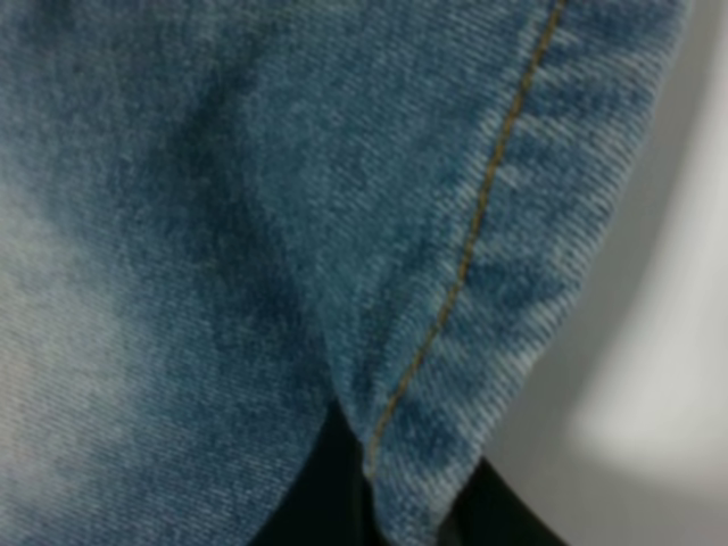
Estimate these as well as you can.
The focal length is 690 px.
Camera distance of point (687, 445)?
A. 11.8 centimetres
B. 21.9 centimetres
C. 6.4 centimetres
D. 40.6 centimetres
A
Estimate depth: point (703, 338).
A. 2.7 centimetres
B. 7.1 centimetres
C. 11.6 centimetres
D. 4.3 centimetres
C
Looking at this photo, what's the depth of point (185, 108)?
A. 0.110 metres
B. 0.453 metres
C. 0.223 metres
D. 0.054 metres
A
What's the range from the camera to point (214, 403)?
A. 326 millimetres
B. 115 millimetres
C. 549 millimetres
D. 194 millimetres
B
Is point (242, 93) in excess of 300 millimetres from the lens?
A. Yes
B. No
B
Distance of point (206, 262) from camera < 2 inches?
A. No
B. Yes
A
